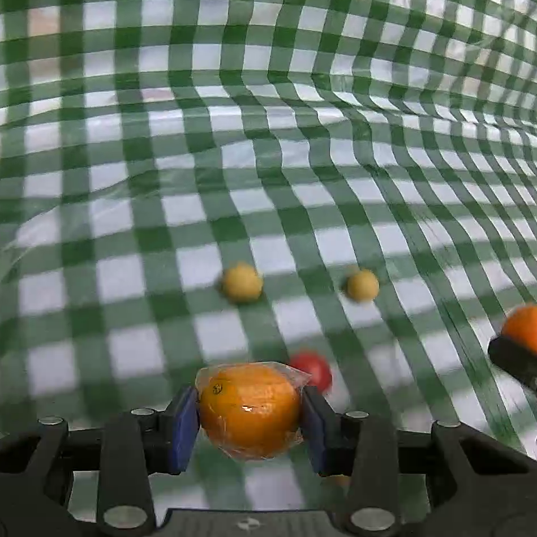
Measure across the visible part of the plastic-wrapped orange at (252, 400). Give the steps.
Real size ~ 3.2 cm
Edges: (252, 362), (252, 459)
Size in pixels = 459 - 362 = 97 px
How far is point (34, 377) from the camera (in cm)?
24.4
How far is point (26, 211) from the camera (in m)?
0.300
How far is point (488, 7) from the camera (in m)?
0.438
